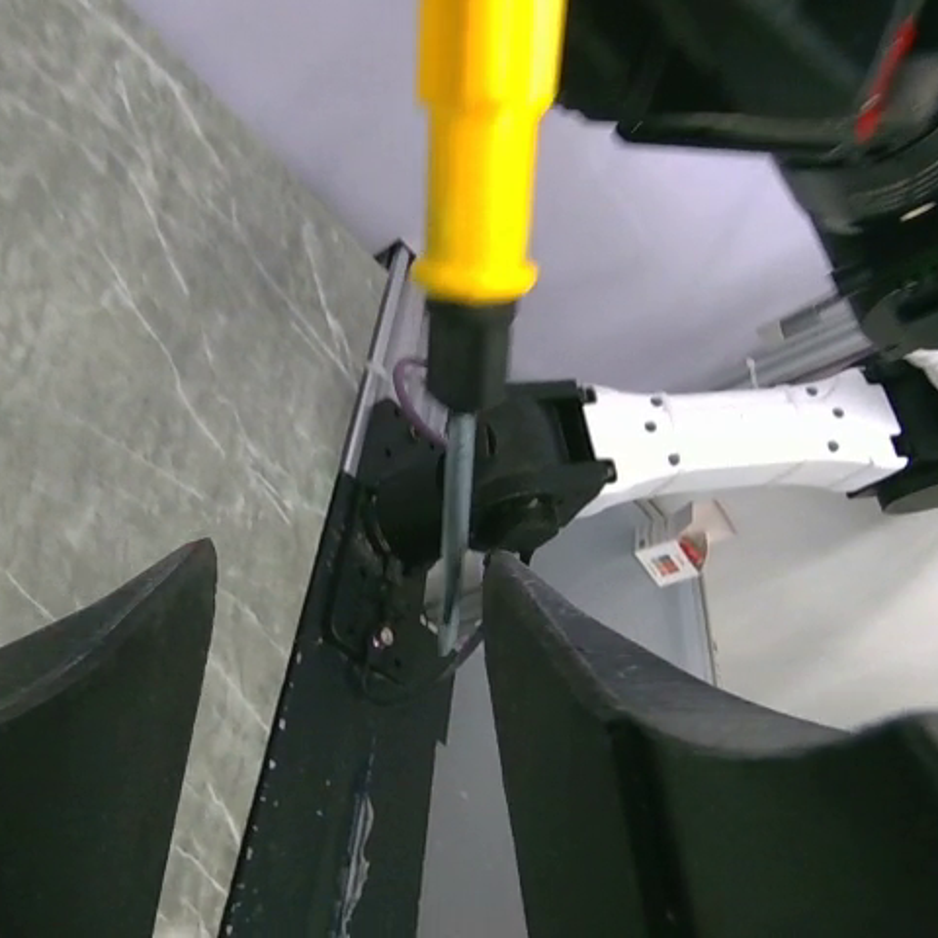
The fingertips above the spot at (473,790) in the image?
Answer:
yes
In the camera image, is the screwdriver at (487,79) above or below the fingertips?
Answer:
above
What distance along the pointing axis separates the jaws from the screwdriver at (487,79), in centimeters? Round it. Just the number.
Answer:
2
